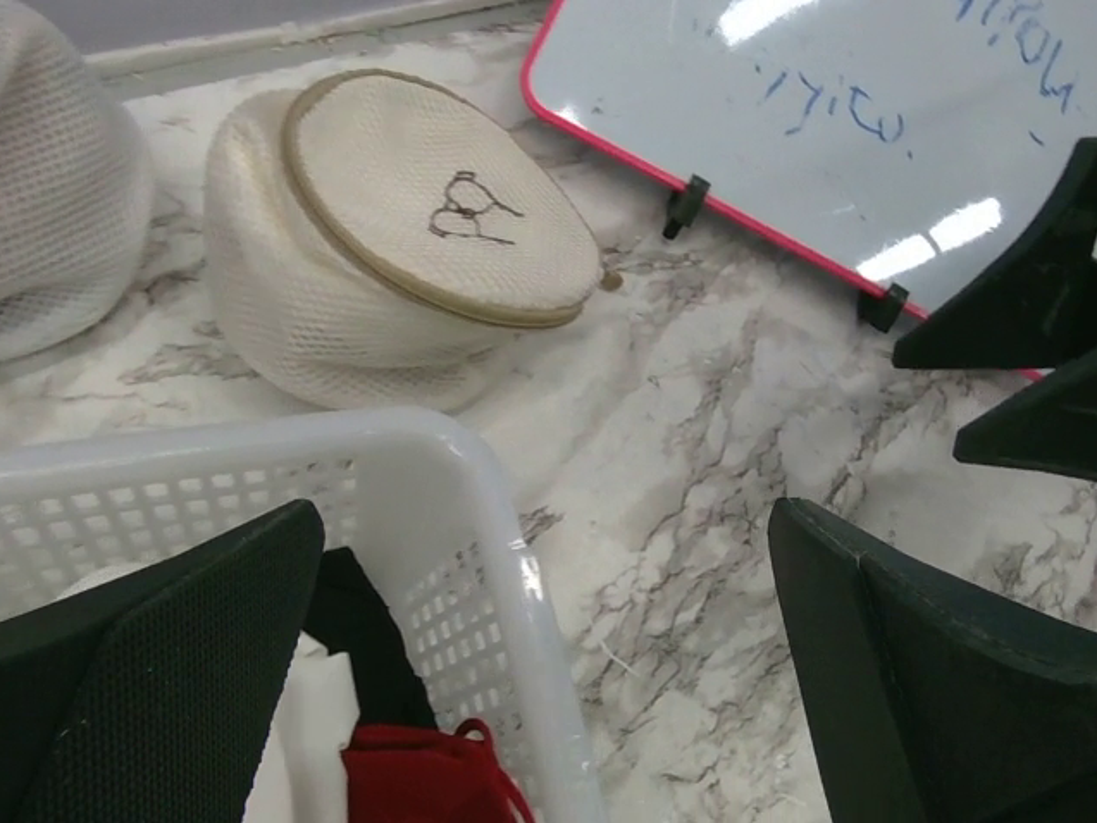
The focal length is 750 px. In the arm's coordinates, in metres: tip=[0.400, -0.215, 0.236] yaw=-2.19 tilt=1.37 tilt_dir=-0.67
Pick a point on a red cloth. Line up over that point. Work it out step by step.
Red cloth: at (429, 779)
Going straight down, the gripper lands at: (437, 667)
Gap right in the picture: about -0.004 m
Gap up in the picture: about -0.042 m
Picture right, in the arm's axes = (cos(yaw), sin(yaw)) = (cos(-2.19), sin(-2.19)) = (-0.580, -0.814)
Picture up, in the arm's axes = (-sin(yaw), cos(yaw)) = (0.814, -0.580)
Move = gap right * picture right + gap up * picture up = -0.004 * (-0.580, -0.814) + (-0.042) * (0.814, -0.580) = (-0.032, 0.028) m
Goal = tip + move = (0.400, -0.215) + (-0.032, 0.028) = (0.368, -0.187) m
Length of the move = sqrt((-0.032)^2 + 0.028^2) = 0.043 m
Lined up before moving (within 0.02 m)? 0.043 >= 0.02, so no
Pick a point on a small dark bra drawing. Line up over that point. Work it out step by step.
Small dark bra drawing: at (453, 222)
Going straight down, the gripper lands at: (437, 667)
Gap right in the picture: about -0.015 m (measured in the arm's xy plane; from this camera angle, the point appears right of the landing spot)
Gap up in the picture: about 0.186 m
Picture right, in the arm's axes = (cos(yaw), sin(yaw)) = (cos(-2.19), sin(-2.19)) = (-0.580, -0.814)
Picture up, in the arm's axes = (-sin(yaw), cos(yaw)) = (0.814, -0.580)
Move = gap right * picture right + gap up * picture up = -0.015 * (-0.580, -0.814) + 0.186 * (0.814, -0.580) = (0.160, -0.096) m
Goal = tip + move = (0.400, -0.215) + (0.160, -0.096) = (0.560, -0.311) m
Length of the move = sqrt(0.160^2 + (-0.096)^2) = 0.187 m
Lined up before moving (within 0.02 m)? 0.187 >= 0.02, so no
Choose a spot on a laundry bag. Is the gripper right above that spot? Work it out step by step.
Laundry bag: at (403, 248)
Going straight down, the gripper lands at: (437, 667)
Gap right in the picture: about -0.034 m
Gap up in the picture: about 0.145 m
Picture right, in the arm's axes = (cos(yaw), sin(yaw)) = (cos(-2.19), sin(-2.19)) = (-0.580, -0.814)
Picture up, in the arm's axes = (-sin(yaw), cos(yaw)) = (0.814, -0.580)
Move = gap right * picture right + gap up * picture up = -0.034 * (-0.580, -0.814) + 0.145 * (0.814, -0.580) = (0.138, -0.056) m
Goal = tip + move = (0.400, -0.215) + (0.138, -0.056) = (0.538, -0.271) m
Length of the move = sqrt(0.138^2 + (-0.056)^2) = 0.149 m
Lined up (within 0.02 m)? 0.149 >= 0.02, so no
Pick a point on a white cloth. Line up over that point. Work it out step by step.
White cloth: at (322, 722)
Going straight down, the gripper lands at: (437, 667)
Gap right in the picture: about -0.041 m
Gap up in the picture: about -0.025 m
Picture right, in the arm's axes = (cos(yaw), sin(yaw)) = (cos(-2.19), sin(-2.19)) = (-0.580, -0.814)
Picture up, in the arm's axes = (-sin(yaw), cos(yaw)) = (0.814, -0.580)
Move = gap right * picture right + gap up * picture up = -0.041 * (-0.580, -0.814) + (-0.025) * (0.814, -0.580) = (0.003, 0.048) m
Goal = tip + move = (0.400, -0.215) + (0.003, 0.048) = (0.403, -0.167) m
Length of the move = sqrt(0.003^2 + 0.048^2) = 0.048 m
Lined up before moving (within 0.02 m)? 0.048 >= 0.02, so no
